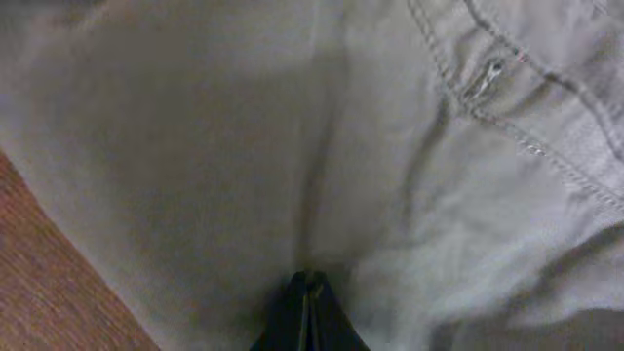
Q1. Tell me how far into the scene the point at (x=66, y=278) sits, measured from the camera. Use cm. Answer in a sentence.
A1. In this image, the depth of the point at (x=66, y=278) is roughly 9.8 cm.

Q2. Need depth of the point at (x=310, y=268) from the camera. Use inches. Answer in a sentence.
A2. From the lens, the point at (x=310, y=268) is about 4.4 in away.

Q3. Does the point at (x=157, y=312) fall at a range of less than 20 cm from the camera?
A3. Yes

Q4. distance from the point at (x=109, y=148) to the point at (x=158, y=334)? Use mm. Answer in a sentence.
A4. The direct distance between the point at (x=109, y=148) and the point at (x=158, y=334) works out to 61 mm.

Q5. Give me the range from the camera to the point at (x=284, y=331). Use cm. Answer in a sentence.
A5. The estimated depth of the point at (x=284, y=331) from the camera is 6.1 cm.

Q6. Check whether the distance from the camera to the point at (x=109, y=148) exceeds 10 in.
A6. No

